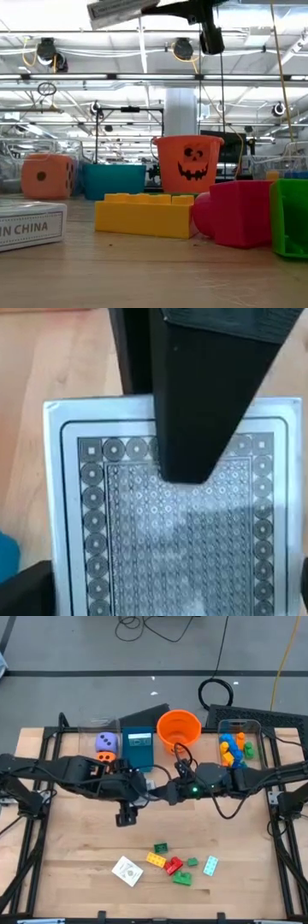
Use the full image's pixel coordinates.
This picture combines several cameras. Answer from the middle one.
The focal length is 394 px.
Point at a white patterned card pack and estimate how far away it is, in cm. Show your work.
Pixel: (175, 572)
Endpoints: (53, 558), (302, 555)
Apparent span = sqrt((302 - 53)^2 + (558 - 555)^2) = 249 px
Physical span: about 6.6 cm
Distance from the camera = focal length * physical span / apparent span = 394 * 6.6 / 249 = 10.4 cm
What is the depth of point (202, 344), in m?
0.083
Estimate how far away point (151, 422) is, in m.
0.096
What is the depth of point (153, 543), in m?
0.100
